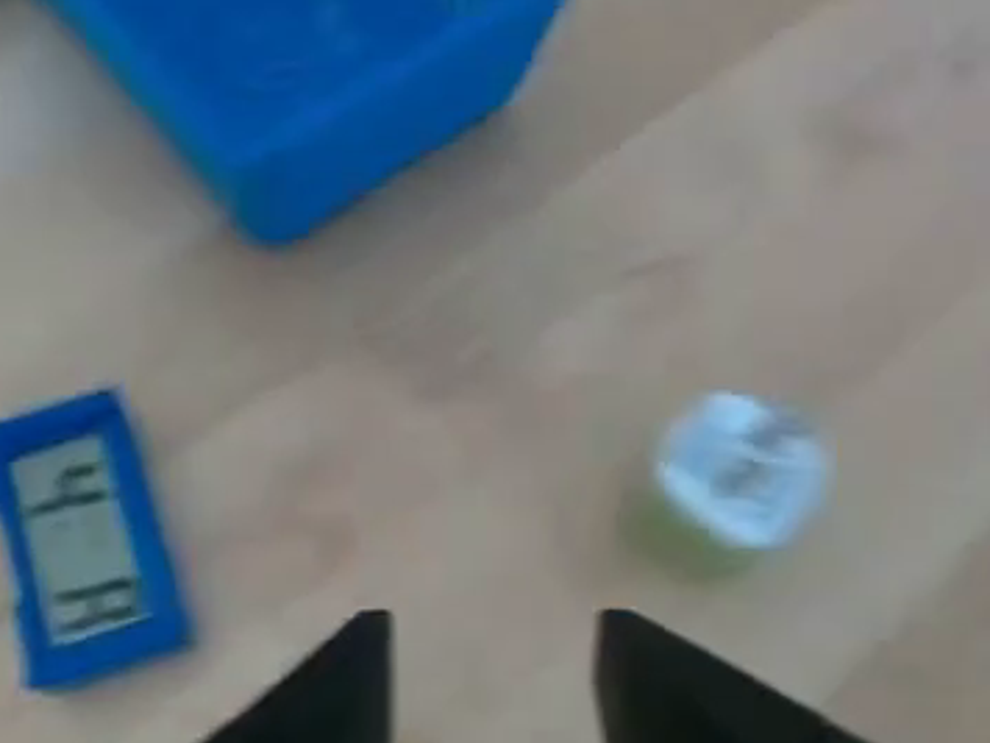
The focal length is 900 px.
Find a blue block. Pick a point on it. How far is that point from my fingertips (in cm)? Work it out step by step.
Where the fingertips would meet: pixel (488, 641), depth ≈ 11.0 cm
Blue block: pixel (79, 538), depth ≈ 20.7 cm
Ahead = object depth − fingertip depth = 20.7 − 11.0 = 9.7 cm
Right of the fingertips ≈ -8.5 cm
Down from the fingertips ≈ -0.6 cm
Total distance = √(ahead² + right² + down²) = √(9.7² + (-8.5)² + (-0.6)²) = 12.9 cm
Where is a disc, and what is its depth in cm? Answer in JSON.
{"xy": [738, 480], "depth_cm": 18.4}
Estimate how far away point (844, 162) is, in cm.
24.9
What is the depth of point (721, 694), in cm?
8.0
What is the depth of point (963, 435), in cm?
22.3
